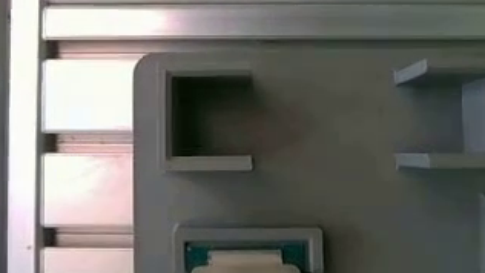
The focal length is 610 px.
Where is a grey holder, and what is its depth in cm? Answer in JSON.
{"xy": [478, 88], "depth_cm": 23.3}
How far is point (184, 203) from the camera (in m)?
0.249
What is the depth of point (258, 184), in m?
0.249
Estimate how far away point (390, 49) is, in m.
0.251
